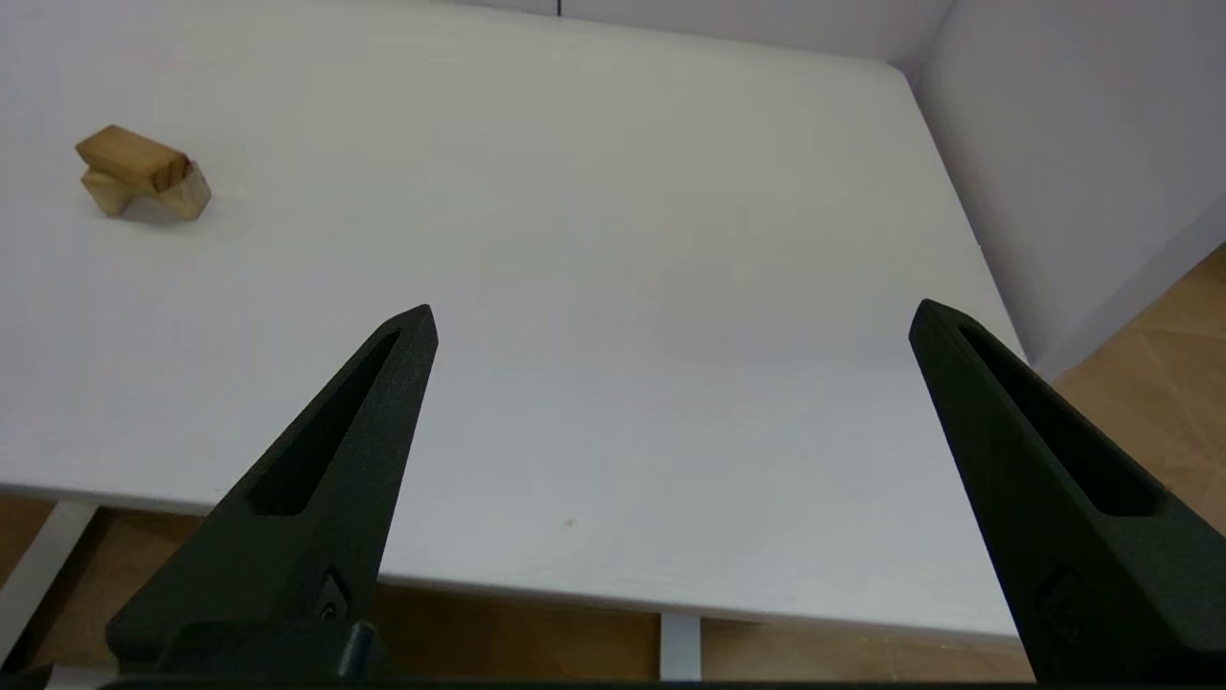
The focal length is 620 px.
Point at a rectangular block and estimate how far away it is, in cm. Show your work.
Location: (121, 154)
Opposite edges: (84, 140), (180, 180)
Span in pixels = sqrt((180 - 84)**2 + (180 - 140)**2) = 104 px
Physical span ~ 6.3 cm
Distance from the camera = focal length * physical span / span in pixels = 620 * 6.3 / 104 = 37.6 cm
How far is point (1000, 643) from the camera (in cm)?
30.6
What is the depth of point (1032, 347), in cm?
45.0
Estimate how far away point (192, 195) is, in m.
0.420
